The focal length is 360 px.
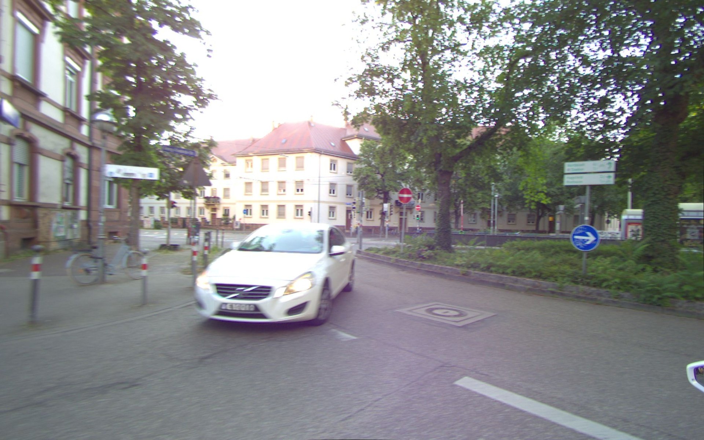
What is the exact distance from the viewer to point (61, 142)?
47.4ft

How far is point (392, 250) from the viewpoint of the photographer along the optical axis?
14468 mm

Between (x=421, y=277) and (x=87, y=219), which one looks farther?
(x=87, y=219)

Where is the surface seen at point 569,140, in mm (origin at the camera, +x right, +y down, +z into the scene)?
(7756, -2830, 13022)

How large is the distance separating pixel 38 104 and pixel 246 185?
3723 cm

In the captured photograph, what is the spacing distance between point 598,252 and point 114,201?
2178cm

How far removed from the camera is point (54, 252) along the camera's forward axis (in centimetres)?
1186

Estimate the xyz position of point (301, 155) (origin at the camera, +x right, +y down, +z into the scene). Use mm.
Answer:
(-6807, -8296, 46511)

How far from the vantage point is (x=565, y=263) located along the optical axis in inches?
368

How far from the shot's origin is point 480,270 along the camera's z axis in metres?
10.0

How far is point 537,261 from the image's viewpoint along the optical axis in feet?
30.5

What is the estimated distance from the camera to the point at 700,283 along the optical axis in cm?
688

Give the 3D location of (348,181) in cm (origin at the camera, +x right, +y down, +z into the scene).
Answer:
(-90, -555, 5029)

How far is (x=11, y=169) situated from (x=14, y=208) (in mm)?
1231

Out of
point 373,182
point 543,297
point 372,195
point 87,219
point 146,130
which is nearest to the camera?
point 543,297

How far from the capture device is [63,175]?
593 inches

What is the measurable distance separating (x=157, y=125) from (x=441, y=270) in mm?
8434

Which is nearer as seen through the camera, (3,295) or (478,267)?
(3,295)

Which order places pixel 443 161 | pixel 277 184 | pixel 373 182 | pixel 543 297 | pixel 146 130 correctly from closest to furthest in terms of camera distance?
pixel 543 297 < pixel 146 130 < pixel 443 161 < pixel 373 182 < pixel 277 184

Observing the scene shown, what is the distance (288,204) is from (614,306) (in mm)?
42440

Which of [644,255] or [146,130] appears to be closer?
[644,255]

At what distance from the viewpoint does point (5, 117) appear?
32.1ft

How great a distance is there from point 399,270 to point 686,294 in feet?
21.8
